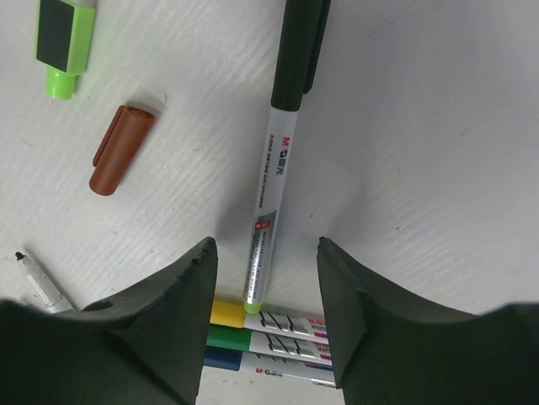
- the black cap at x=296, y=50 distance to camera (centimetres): 10.8
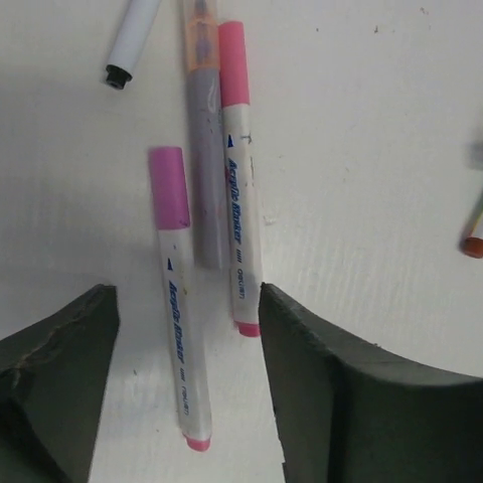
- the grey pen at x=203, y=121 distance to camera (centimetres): 14.7
